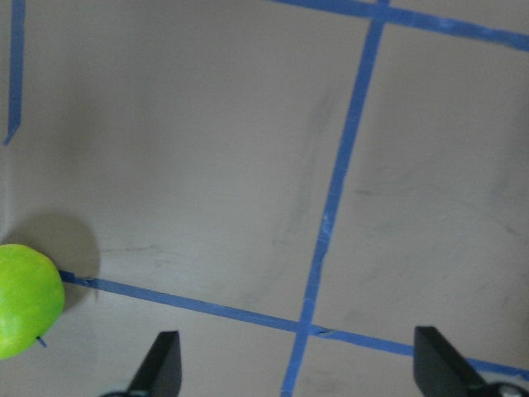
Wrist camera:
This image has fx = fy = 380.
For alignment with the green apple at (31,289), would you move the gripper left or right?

left

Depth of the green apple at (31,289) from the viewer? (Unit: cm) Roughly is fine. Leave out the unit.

28

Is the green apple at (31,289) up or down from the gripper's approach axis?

down

